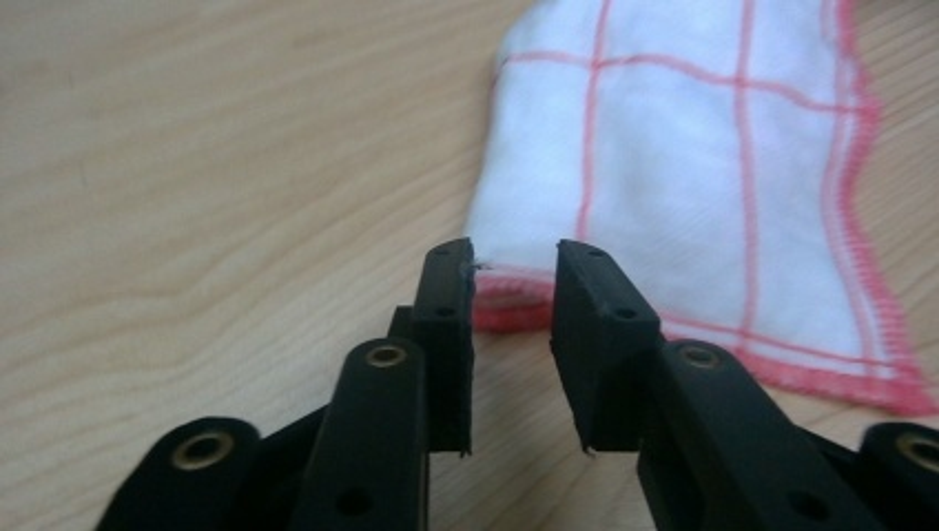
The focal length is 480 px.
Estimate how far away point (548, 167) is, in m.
0.15
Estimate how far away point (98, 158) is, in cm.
19.1
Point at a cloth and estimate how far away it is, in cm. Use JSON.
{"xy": [683, 127], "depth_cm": 15.1}
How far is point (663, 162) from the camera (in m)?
0.15
